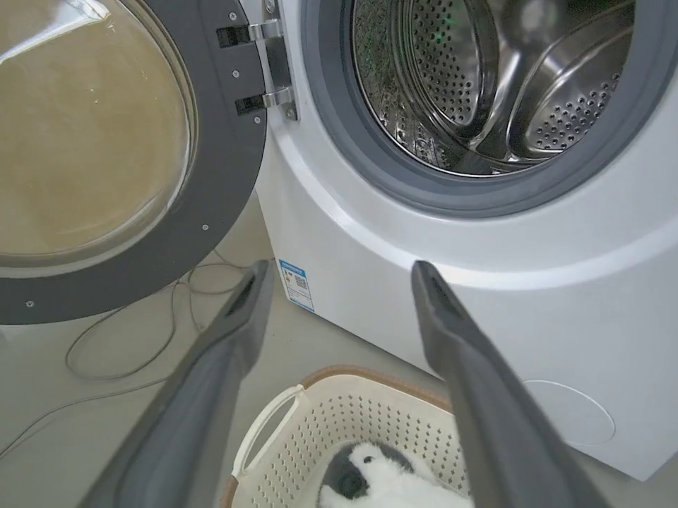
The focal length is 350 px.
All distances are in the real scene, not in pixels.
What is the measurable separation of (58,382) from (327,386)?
0.578m

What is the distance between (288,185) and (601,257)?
38.8 centimetres

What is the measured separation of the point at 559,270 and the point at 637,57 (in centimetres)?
18.8

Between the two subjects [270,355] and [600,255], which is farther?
[270,355]

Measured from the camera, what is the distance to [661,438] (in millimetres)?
350

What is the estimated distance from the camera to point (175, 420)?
62 mm

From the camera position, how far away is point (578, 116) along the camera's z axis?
1.860 feet

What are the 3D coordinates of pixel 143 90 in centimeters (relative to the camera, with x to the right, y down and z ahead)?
(-20.4, -17.1, 35.5)

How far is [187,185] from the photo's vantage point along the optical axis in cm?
41.6

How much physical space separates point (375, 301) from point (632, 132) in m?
0.364

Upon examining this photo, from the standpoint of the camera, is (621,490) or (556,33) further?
(556,33)

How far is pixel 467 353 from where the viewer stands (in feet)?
0.251

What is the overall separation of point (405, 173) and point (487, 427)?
0.389m

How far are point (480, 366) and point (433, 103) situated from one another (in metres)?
0.740

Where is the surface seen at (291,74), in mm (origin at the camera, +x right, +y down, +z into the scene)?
(-58, -219, 419)

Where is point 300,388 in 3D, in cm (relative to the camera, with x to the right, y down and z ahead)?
(-4.5, 16.0, 41.3)

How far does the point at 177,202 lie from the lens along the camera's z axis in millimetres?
416

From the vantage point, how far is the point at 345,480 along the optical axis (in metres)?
0.383

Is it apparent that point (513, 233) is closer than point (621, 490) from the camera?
Yes

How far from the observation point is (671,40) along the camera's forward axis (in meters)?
0.213

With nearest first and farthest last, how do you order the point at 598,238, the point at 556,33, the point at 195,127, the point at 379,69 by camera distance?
the point at 598,238
the point at 195,127
the point at 556,33
the point at 379,69

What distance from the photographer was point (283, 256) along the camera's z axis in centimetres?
63.3

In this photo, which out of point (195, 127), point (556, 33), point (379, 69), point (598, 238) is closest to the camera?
point (598, 238)
